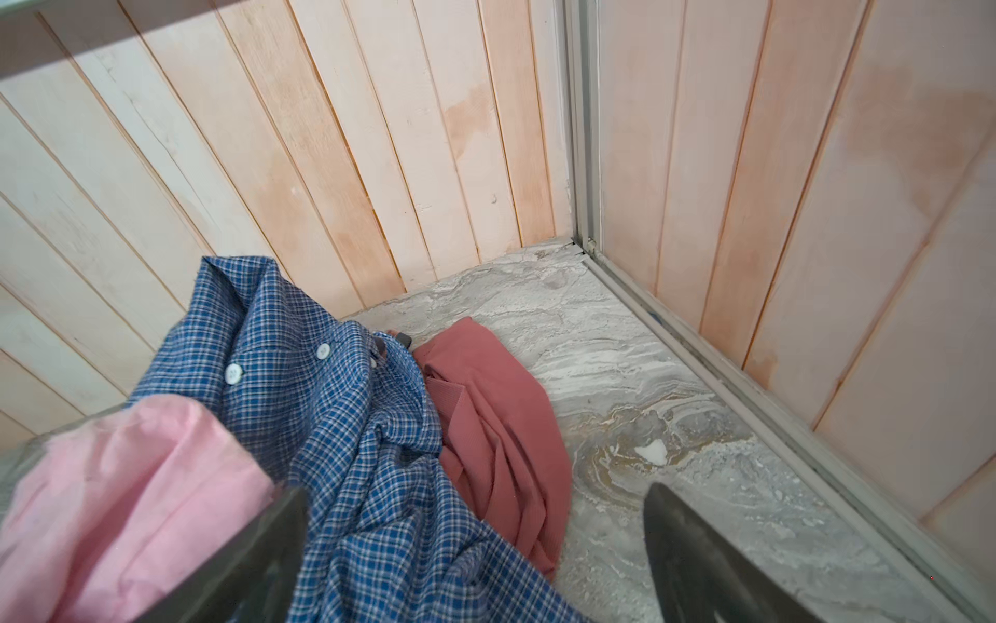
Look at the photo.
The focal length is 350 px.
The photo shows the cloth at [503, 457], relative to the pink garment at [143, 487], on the right.
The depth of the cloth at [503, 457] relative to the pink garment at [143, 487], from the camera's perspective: farther.
